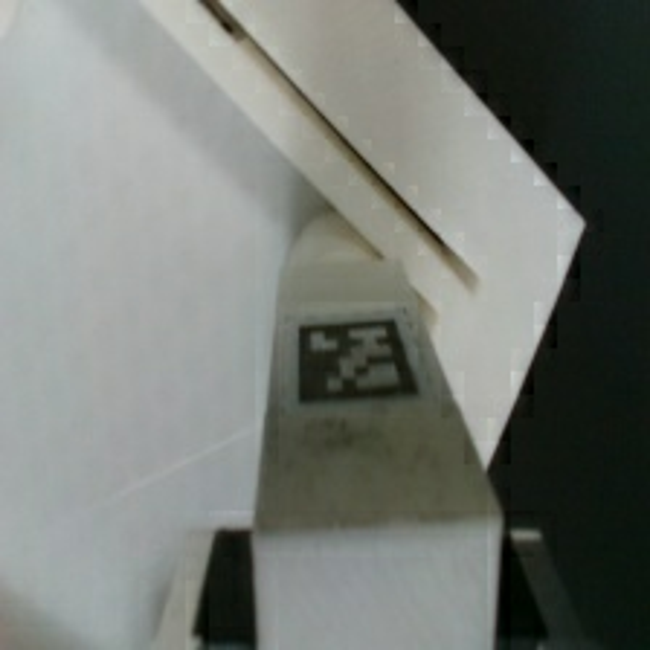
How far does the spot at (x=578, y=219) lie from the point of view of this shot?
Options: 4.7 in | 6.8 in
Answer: 4.7 in
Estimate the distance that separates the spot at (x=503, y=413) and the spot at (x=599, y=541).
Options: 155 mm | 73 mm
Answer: 73 mm
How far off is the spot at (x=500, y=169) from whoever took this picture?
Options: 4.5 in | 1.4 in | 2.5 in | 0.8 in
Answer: 4.5 in
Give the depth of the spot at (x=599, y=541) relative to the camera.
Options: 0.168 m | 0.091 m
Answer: 0.168 m
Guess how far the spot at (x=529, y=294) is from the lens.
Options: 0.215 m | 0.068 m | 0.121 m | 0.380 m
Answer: 0.121 m
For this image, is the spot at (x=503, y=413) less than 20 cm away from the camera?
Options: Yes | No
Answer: Yes
